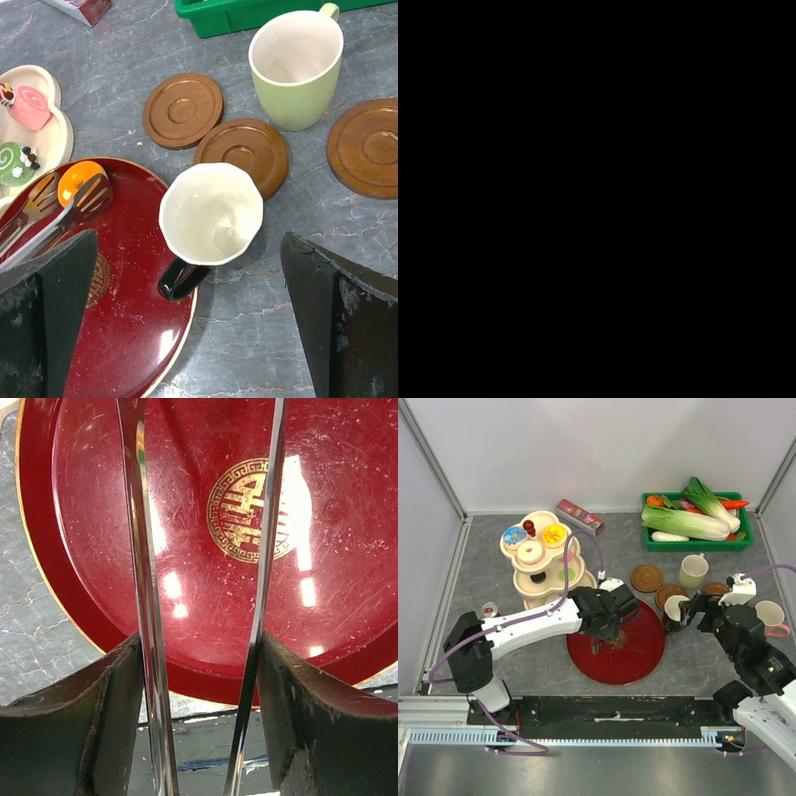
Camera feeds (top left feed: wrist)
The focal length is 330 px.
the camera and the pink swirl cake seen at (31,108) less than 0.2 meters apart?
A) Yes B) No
B
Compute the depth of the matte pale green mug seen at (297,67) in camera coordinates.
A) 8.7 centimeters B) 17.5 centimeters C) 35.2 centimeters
C
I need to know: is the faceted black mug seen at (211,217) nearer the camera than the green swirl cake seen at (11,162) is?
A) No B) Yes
B
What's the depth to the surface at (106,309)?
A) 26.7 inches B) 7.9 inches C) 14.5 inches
C
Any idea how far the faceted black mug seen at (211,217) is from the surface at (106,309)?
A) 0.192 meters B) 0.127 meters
A
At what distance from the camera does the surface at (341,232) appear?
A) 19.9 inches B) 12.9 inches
B
